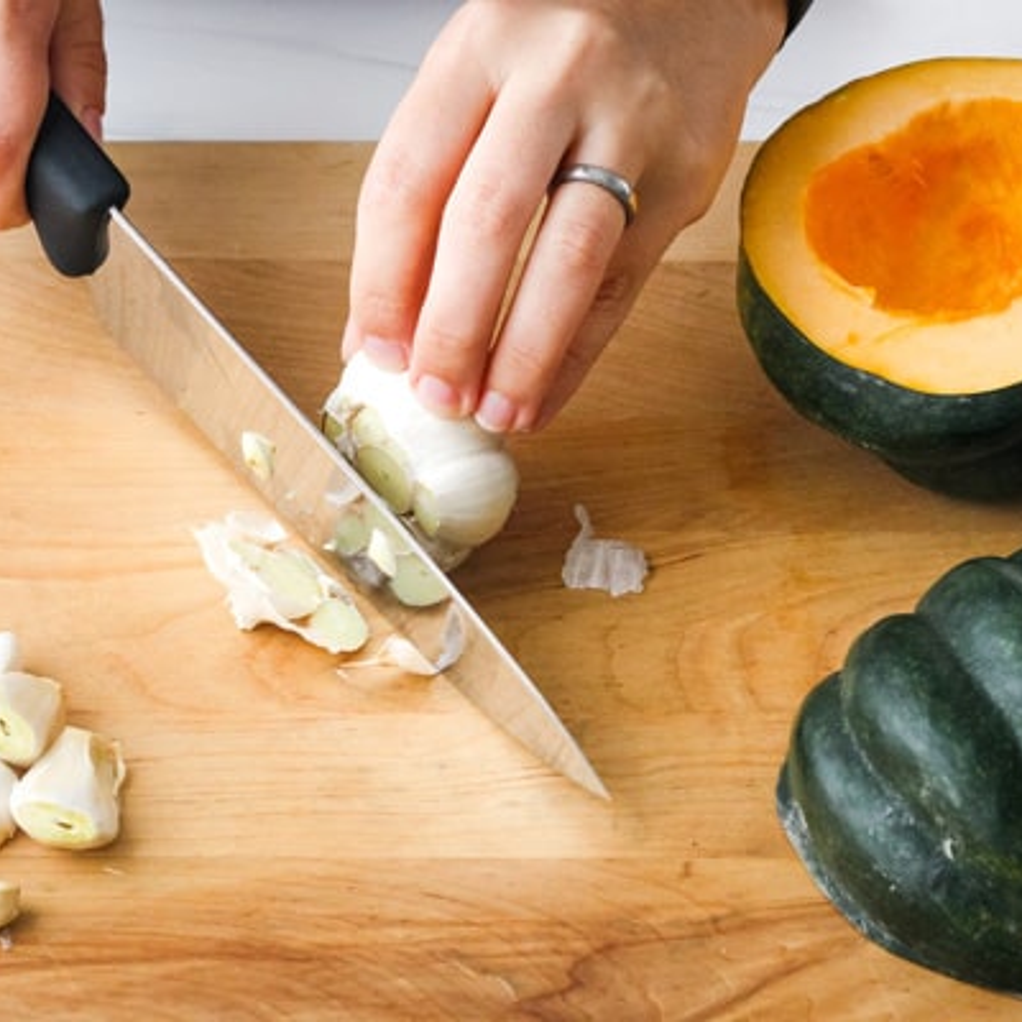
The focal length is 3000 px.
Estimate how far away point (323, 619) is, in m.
0.71
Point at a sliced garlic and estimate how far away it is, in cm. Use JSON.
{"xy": [279, 583], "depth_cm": 71.9}
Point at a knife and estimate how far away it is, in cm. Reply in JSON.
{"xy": [266, 412], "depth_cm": 72.6}
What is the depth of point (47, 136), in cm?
73.1
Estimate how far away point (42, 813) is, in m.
0.68
